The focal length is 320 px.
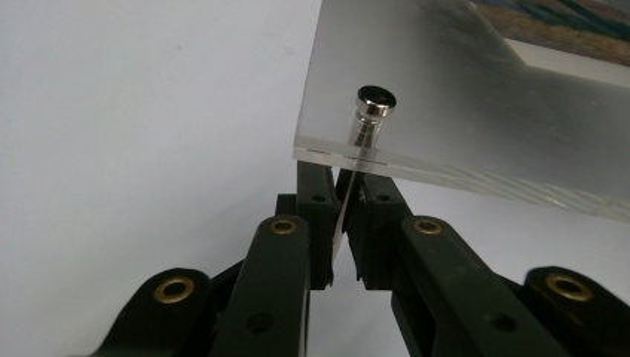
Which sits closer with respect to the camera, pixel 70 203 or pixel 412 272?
pixel 412 272

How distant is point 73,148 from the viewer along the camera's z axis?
14.1 centimetres

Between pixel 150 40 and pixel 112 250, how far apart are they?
0.125 m

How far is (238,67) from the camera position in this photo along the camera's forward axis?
0.184 metres

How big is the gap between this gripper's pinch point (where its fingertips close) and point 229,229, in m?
0.053

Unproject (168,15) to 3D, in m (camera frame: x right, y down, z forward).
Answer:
(-0.091, -0.101, 0.198)

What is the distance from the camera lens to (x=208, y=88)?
17.2 cm

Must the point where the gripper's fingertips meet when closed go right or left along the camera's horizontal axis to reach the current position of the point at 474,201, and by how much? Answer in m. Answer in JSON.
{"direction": "right", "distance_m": 0.070}

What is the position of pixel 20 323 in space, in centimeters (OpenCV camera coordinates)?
(-9.6, 4.7, 10.5)

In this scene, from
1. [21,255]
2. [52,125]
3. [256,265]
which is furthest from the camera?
[52,125]

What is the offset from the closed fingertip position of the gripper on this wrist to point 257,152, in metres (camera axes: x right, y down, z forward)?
(-0.037, -0.015, 0.044)

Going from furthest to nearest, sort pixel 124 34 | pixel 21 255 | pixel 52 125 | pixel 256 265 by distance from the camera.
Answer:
pixel 124 34
pixel 52 125
pixel 21 255
pixel 256 265

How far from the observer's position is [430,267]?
0.201 ft

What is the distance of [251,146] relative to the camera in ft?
0.514

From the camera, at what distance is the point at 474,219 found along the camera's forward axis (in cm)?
15.5

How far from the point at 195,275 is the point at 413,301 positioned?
0.046 m

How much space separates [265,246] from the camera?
66 millimetres

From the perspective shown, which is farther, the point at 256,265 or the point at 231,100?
the point at 231,100

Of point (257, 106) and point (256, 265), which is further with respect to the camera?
point (257, 106)

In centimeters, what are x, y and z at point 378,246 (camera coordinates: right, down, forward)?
(1.6, 1.7, 8.1)

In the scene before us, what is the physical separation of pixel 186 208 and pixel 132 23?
130 millimetres

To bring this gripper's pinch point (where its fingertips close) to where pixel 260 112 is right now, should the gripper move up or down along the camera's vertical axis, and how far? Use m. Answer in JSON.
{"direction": "up", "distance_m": 0.037}

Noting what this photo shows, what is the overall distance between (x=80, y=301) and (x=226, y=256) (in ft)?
0.165

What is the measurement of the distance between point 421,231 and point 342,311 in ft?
0.214

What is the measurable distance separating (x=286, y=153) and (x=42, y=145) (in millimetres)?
106

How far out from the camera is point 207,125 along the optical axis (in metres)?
0.159

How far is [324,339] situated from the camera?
0.385ft
